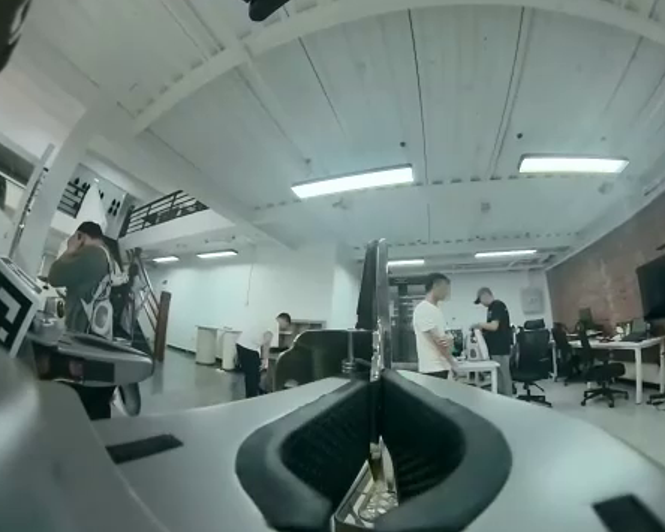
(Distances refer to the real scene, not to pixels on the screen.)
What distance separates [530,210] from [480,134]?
2009 millimetres

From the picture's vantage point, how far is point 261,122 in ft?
6.27

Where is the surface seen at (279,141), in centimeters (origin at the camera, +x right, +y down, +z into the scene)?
(-57.5, -124.0, 214.0)

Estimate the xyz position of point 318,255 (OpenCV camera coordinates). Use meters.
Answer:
(-0.276, -0.199, 4.369)

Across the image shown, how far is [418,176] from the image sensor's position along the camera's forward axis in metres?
2.39

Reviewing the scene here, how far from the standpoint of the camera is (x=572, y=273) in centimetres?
308.9

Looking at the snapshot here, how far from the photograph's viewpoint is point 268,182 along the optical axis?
283.1cm

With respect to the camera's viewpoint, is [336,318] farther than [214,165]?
Yes

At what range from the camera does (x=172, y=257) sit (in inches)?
223.48

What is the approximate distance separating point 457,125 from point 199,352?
5.59 metres

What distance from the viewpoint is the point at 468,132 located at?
1649 millimetres

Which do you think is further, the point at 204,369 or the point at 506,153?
the point at 204,369

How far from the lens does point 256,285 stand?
4721 millimetres

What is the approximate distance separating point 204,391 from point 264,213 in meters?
2.72

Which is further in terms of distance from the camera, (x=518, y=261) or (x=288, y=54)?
(x=518, y=261)

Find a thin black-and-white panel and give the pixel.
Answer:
(375, 298)

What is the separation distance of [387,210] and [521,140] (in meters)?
2.04

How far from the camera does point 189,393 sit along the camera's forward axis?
8.990 ft
